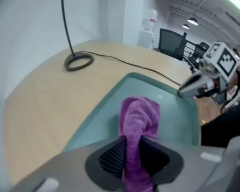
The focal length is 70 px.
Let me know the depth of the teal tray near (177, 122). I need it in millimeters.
135 mm.
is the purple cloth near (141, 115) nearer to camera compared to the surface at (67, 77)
Yes.
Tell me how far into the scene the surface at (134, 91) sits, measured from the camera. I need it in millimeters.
198 mm.
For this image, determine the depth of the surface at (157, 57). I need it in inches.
14.5 in.
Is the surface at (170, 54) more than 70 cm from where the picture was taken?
Yes.
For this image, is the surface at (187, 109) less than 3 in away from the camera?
No.
